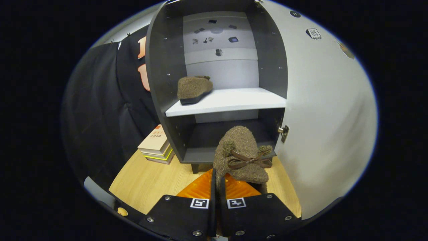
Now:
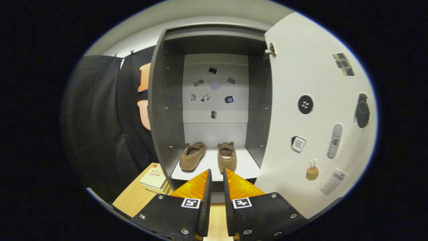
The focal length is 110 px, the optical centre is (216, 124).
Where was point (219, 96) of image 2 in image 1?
[222, 37]
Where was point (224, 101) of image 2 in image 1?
[229, 41]
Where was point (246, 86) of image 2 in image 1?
[249, 30]
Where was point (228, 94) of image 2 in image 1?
[231, 35]
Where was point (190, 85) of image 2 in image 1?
[191, 33]
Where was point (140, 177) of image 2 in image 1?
[140, 143]
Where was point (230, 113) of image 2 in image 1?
[237, 51]
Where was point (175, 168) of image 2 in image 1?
[172, 105]
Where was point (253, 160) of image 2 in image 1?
[274, 95]
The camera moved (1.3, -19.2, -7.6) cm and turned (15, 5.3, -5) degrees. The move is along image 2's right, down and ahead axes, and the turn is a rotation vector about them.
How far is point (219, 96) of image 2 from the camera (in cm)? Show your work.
In image 1: (222, 37)
Lens distortion: too large to triangulate
Estimated depth ≈ 54.9 cm
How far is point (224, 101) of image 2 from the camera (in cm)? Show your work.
In image 1: (229, 41)
Lens distortion: too large to triangulate
Estimated depth ≈ 55.6 cm
